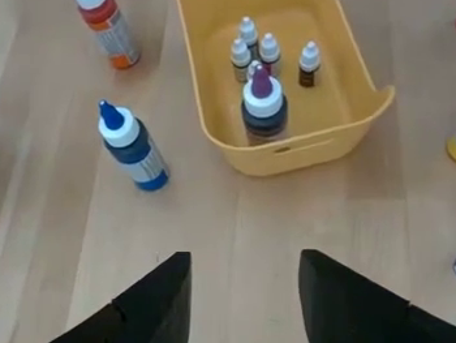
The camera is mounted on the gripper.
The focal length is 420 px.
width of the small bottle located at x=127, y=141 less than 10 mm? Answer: Nope
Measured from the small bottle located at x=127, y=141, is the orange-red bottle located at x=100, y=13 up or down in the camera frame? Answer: Up
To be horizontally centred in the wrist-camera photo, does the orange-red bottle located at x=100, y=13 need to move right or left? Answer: Right
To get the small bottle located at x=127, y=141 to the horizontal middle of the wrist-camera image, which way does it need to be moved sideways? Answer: Right
